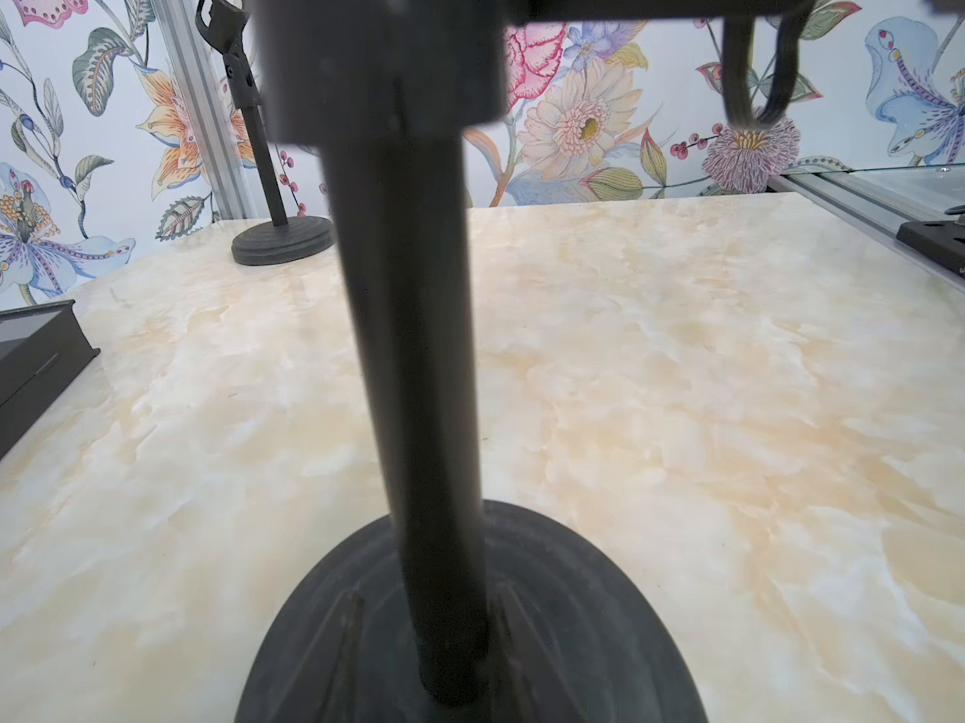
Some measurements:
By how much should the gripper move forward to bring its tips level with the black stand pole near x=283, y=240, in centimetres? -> 39.8
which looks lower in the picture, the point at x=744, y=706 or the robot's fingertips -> the point at x=744, y=706
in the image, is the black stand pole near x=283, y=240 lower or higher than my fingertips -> higher
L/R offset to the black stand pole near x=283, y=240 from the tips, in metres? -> left: 0.148
